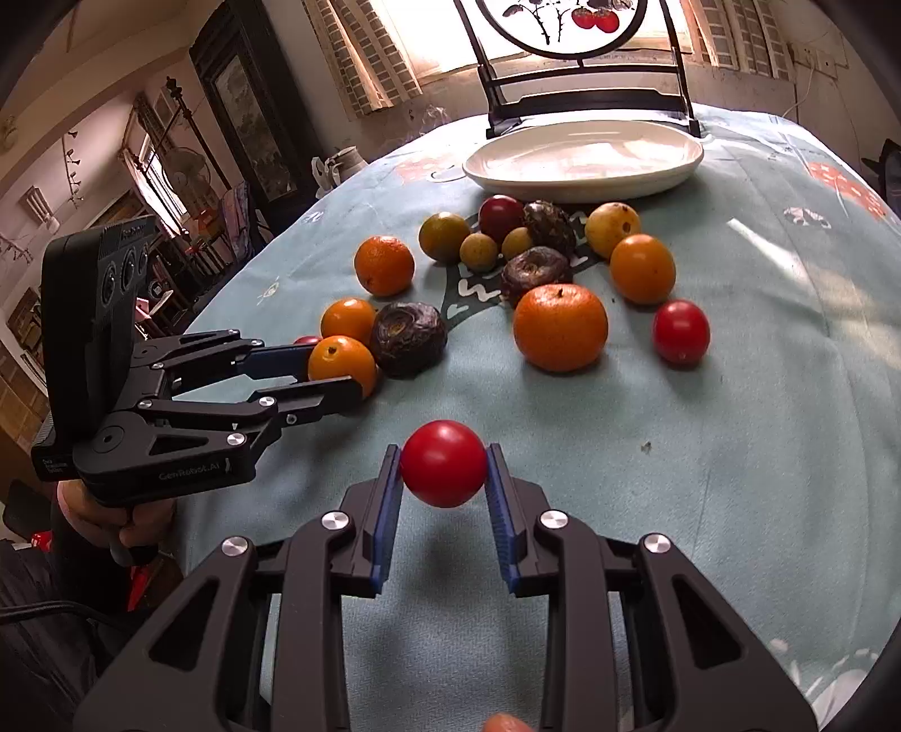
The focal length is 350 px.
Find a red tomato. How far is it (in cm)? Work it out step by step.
Position in the image: (442, 458)
Edges: (414, 433), (474, 494)
Span in pixels = sqrt((474 - 414)**2 + (494 - 433)**2) = 86 px
Real span ~ 2.8 cm
Depth = focal length * real span / span in pixels = 350 * 2.8 / 86 = 11.4 cm
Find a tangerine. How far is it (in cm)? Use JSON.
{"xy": [558, 321], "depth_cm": 14.0}
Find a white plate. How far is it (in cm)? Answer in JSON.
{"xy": [592, 161], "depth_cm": 30.4}
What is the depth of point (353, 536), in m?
0.073
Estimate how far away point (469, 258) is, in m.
0.229
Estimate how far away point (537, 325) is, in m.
0.145
